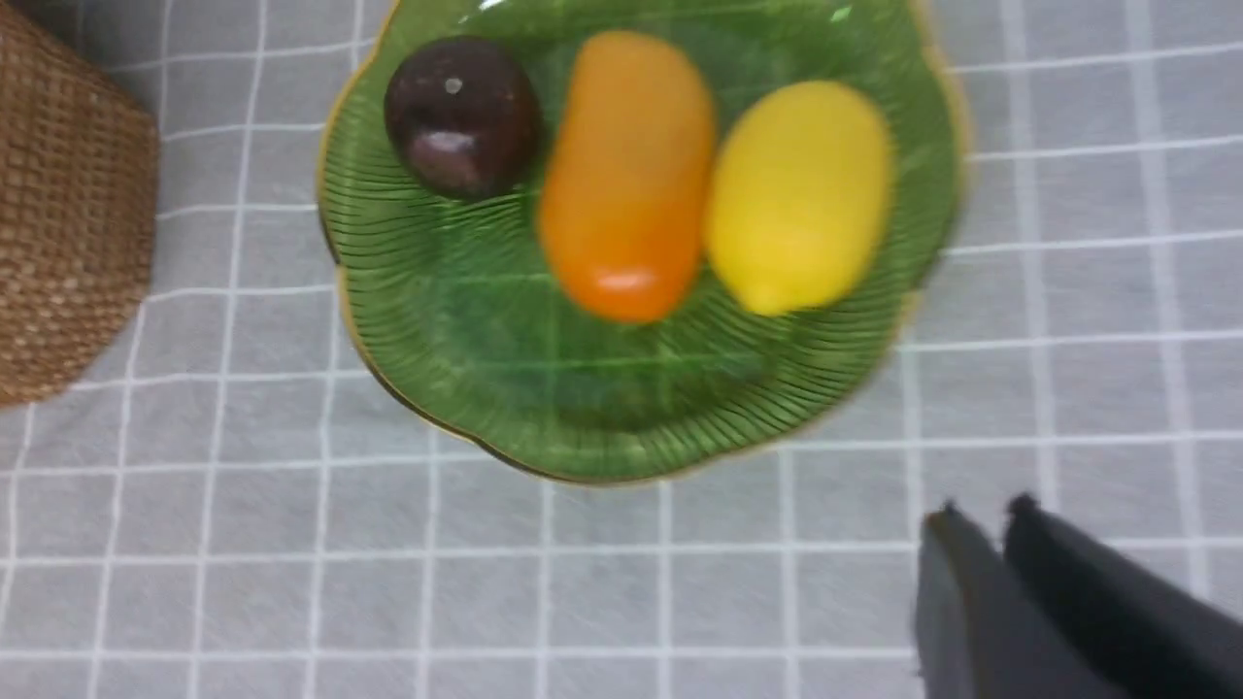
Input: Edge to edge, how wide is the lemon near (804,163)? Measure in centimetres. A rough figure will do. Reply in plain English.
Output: The width across the lemon near (804,163) works out to 7 centimetres.
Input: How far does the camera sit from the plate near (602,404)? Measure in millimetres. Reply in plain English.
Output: The distance from the camera to the plate near (602,404) is 359 millimetres.
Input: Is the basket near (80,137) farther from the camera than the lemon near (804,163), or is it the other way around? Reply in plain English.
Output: Between the basket near (80,137) and the lemon near (804,163), the more distant from the lens is the basket.
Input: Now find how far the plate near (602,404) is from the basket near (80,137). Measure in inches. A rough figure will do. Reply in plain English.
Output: The 3D distance between the basket near (80,137) and the plate near (602,404) comes to 10 inches.
